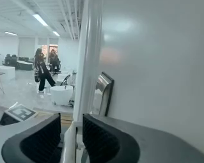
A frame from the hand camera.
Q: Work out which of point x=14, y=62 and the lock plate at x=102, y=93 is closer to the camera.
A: the lock plate at x=102, y=93
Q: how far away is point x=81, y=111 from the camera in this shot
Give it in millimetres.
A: 385 mm
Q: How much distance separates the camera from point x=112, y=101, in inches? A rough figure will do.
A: 6 in
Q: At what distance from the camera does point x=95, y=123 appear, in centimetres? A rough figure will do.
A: 9 cm
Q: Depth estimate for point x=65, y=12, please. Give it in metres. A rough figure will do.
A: 1.96 m
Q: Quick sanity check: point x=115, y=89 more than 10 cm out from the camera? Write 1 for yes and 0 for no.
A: 1
